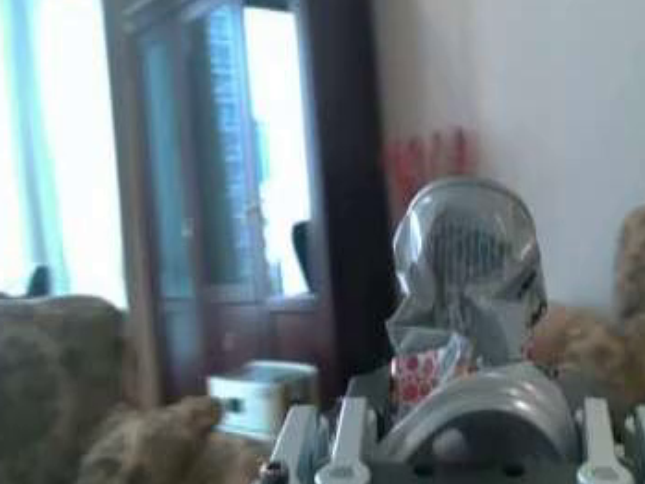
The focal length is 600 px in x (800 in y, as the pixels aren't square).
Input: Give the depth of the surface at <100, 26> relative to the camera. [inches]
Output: approx. 149.3 in
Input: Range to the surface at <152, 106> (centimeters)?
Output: approx. 364.8 cm
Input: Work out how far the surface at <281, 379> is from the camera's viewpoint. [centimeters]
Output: approx. 232.6 cm
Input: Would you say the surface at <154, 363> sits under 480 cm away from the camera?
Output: yes
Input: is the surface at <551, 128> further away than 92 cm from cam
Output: yes
